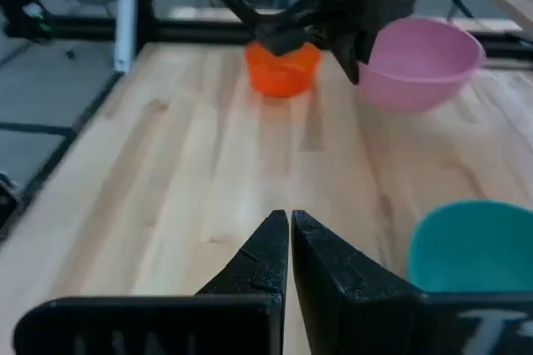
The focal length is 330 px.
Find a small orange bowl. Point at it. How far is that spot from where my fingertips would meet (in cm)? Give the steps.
Where the fingertips would meet: pixel (294, 229), depth ≈ 10.9 cm
Small orange bowl: pixel (282, 74), depth ≈ 46.4 cm
Ahead = object depth − fingertip depth = 46.4 − 10.9 = 35.5 cm
Right of the fingertips ≈ 1.7 cm
Down from the fingertips ≈ -15.8 cm
Total distance = √(ahead² + right² + down²) = √(35.5² + 1.7² + (-15.8)²) = 38.9 cm
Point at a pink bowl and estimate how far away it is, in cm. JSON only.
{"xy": [427, 56], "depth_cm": 41.2}
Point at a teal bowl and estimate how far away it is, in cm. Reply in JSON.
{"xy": [488, 247], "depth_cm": 27.4}
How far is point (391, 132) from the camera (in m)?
0.438
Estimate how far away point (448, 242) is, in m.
0.271
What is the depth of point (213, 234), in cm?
32.1
